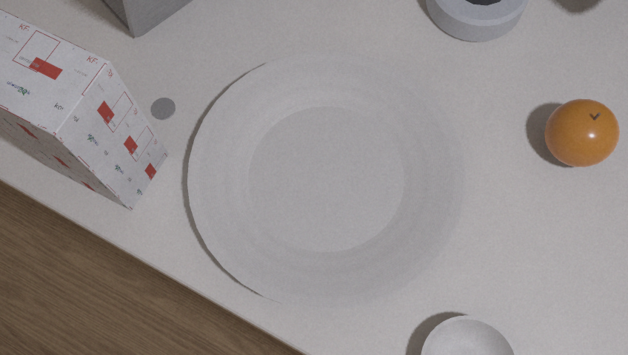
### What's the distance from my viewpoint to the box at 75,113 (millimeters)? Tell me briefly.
Around 410 mm.

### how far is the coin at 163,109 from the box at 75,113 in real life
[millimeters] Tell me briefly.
About 184 mm.

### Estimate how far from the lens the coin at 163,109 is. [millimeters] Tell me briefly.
592 mm or so.

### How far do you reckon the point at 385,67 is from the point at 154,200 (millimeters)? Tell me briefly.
Roughly 254 mm in a straight line.

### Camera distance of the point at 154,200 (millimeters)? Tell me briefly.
About 561 mm from the camera.

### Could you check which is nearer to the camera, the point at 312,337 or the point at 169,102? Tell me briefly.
The point at 312,337 is the nearer one.

